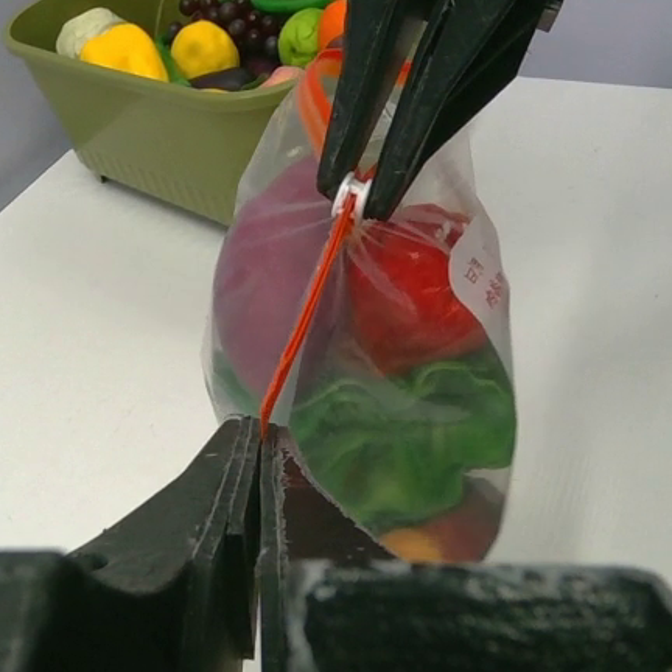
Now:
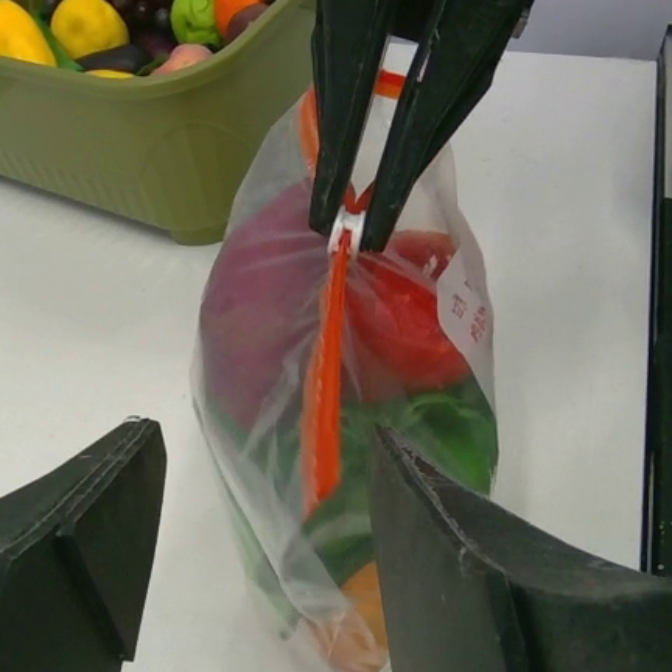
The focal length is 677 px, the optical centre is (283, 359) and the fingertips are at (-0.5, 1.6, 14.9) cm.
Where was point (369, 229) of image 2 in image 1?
[374, 193]
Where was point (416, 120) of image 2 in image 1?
[426, 87]
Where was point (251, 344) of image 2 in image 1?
[262, 314]
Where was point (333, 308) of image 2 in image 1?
[332, 266]
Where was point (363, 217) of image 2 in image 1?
[369, 182]
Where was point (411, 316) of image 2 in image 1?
[419, 277]
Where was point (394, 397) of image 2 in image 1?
[404, 361]
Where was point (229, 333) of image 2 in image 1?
[241, 304]
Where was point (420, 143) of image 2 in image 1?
[430, 110]
